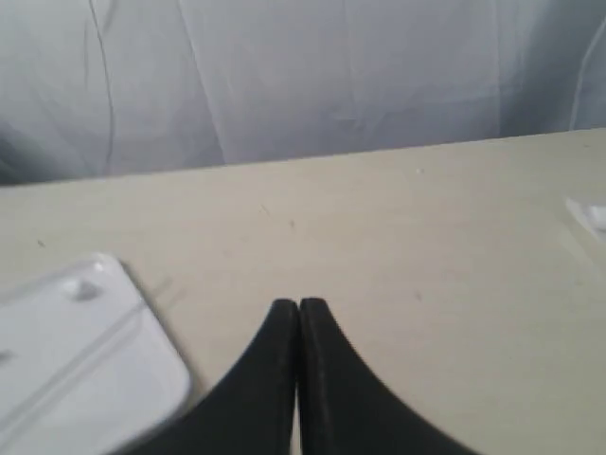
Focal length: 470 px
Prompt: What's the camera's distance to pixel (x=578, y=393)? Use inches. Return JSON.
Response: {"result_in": 12.1}

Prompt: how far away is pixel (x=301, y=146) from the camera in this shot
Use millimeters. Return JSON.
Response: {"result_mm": 807}

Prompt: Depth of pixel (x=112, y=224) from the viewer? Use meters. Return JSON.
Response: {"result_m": 0.596}

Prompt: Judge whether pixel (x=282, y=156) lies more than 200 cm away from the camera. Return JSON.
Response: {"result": false}

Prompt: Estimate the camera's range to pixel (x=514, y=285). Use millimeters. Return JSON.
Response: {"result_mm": 398}

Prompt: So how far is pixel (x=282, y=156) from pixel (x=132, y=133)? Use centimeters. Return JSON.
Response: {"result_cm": 27.6}

